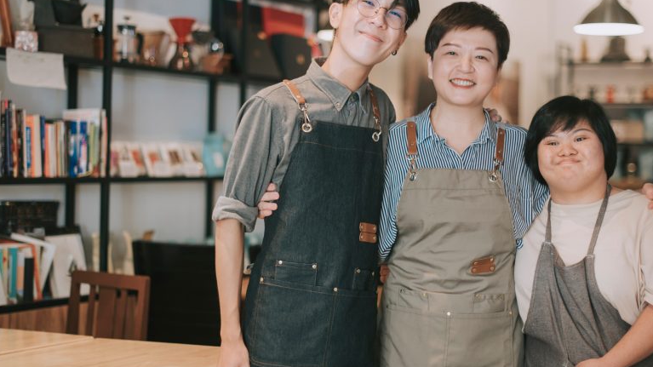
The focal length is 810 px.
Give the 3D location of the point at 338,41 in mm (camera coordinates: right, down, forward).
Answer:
(32, -378, 2143)

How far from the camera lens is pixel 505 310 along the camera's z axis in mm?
2100

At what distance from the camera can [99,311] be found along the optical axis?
313 centimetres

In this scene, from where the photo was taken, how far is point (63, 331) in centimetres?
385

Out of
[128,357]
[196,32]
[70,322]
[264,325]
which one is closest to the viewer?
[264,325]

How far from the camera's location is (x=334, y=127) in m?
2.06

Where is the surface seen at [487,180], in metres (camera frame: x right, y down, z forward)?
(0.43, -0.01, 2.13)

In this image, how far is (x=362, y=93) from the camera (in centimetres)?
218

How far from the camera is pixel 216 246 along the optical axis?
2002mm

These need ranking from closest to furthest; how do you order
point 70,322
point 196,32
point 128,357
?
point 128,357
point 70,322
point 196,32

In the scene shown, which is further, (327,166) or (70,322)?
(70,322)

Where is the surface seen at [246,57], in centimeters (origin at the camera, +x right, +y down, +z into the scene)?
(-49, -77, 494)

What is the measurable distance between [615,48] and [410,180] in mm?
8005

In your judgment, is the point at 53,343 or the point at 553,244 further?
the point at 53,343

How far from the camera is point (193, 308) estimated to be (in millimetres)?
3466

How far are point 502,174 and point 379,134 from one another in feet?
1.16

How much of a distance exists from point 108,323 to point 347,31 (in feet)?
5.42

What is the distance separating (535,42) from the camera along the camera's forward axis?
9.75m

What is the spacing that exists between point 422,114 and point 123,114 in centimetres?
268

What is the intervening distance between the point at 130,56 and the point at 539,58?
22.2 ft

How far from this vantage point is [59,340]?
2.68m

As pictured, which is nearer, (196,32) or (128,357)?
(128,357)

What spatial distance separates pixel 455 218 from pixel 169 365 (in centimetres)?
91
